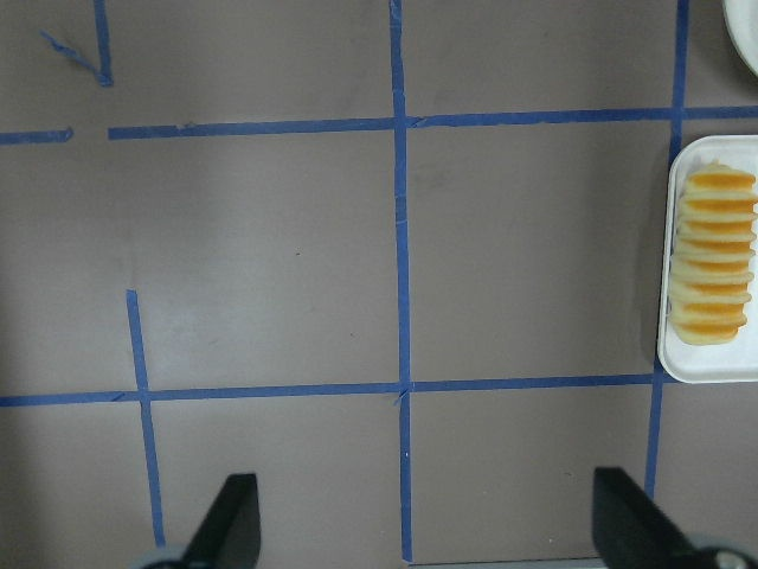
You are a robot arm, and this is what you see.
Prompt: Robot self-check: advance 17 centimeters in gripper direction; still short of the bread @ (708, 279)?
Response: Yes.

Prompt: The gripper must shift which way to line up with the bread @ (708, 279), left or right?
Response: Right.

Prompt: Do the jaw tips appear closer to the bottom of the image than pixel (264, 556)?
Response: No.

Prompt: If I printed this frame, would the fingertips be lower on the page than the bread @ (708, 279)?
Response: Yes.

